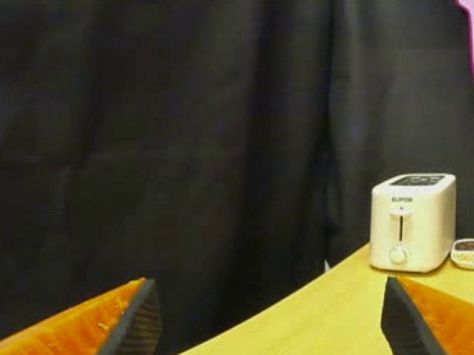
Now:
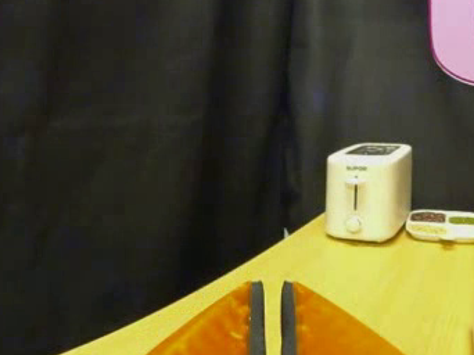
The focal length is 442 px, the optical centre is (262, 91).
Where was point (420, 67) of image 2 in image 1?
[462, 95]
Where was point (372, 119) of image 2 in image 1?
[414, 150]
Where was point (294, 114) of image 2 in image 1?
[335, 147]
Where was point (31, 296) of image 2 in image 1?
hidden
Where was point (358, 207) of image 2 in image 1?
[403, 238]
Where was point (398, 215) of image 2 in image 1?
[443, 245]
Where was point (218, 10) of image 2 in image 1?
[259, 41]
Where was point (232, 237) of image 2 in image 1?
[272, 272]
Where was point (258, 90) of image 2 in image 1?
[300, 122]
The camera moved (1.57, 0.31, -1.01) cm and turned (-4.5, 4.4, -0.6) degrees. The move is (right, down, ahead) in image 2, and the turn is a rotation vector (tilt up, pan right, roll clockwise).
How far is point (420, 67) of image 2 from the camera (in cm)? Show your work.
Match in image 1: (462, 95)
Lens distortion: too large to triangulate
Estimated depth ~ 88.2 cm
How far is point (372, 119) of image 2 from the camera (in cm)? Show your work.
Match in image 1: (414, 150)
Lens distortion: too large to triangulate
Estimated depth ~ 94.0 cm
